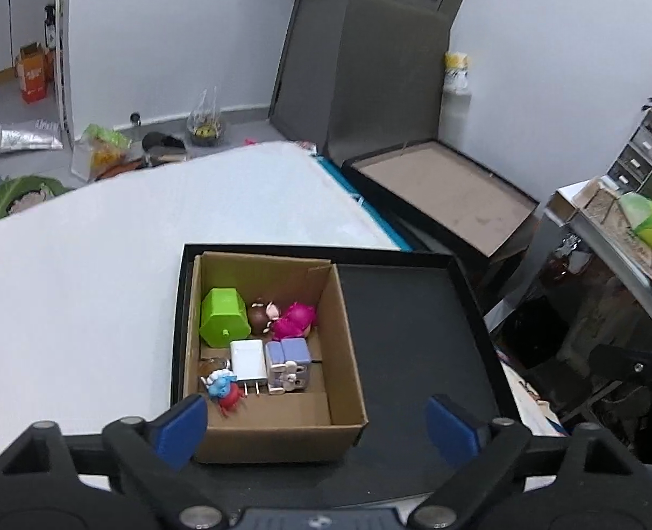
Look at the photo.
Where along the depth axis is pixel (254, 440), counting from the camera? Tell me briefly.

Pixel (254, 440) lies at roughly 12 inches from the camera.

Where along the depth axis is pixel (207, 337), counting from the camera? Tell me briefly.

Pixel (207, 337) lies at roughly 17 inches from the camera.

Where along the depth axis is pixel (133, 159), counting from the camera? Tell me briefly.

Pixel (133, 159) lies at roughly 55 inches from the camera.

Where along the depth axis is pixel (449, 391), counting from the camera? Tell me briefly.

Pixel (449, 391) lies at roughly 19 inches from the camera.

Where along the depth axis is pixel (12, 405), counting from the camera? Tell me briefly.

Pixel (12, 405) lies at roughly 13 inches from the camera.

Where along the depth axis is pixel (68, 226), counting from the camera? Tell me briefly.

Pixel (68, 226) lies at roughly 21 inches from the camera.

